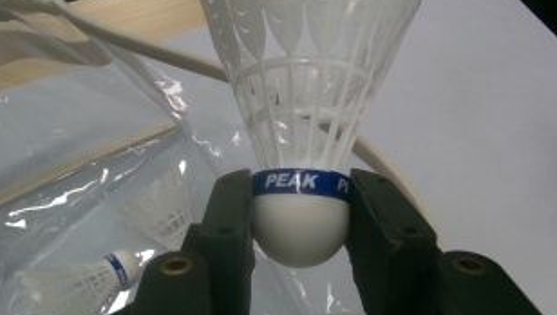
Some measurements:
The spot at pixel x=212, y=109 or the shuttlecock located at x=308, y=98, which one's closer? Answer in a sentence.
Comparing how far the shuttlecock located at x=308, y=98 and the spot at pixel x=212, y=109 are from the camera, the nearer is the shuttlecock located at x=308, y=98.
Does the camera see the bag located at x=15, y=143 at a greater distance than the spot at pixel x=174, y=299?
yes
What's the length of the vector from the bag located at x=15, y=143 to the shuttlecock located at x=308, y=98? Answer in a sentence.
The 3D distance between the bag located at x=15, y=143 and the shuttlecock located at x=308, y=98 comes to 12.9 in.
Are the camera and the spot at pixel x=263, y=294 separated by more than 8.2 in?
yes
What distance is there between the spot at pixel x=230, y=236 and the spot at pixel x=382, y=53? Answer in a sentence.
distance from the spot at pixel x=230, y=236 to the spot at pixel x=382, y=53 is roughly 2.3 in
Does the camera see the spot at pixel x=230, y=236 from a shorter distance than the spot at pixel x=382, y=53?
yes
